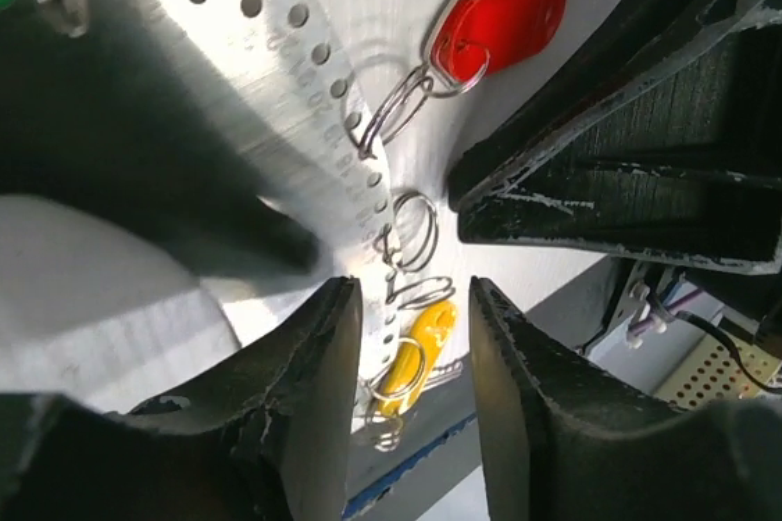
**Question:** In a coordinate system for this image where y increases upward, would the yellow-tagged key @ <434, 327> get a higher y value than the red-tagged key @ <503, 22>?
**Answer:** no

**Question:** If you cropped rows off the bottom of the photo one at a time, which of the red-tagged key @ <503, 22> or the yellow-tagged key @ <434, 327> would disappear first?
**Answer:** the yellow-tagged key

